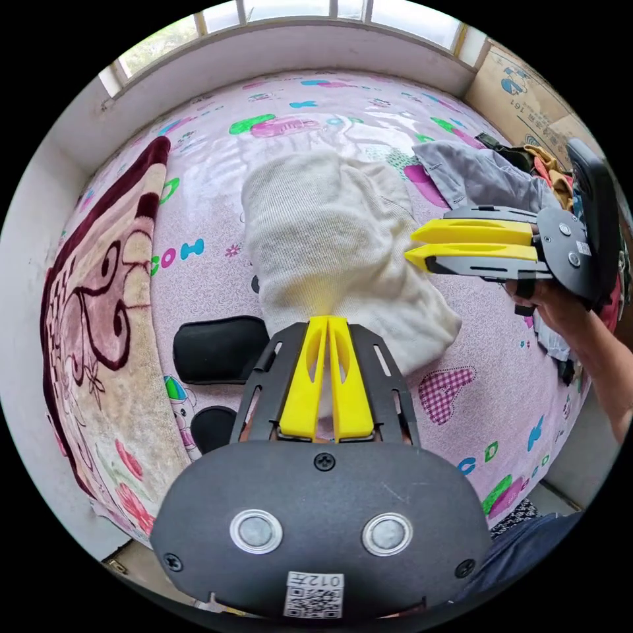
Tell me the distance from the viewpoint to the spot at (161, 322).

25.0 cm

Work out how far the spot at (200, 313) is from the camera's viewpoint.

25.2 cm

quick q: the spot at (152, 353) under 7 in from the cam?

No

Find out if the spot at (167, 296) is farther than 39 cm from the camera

No

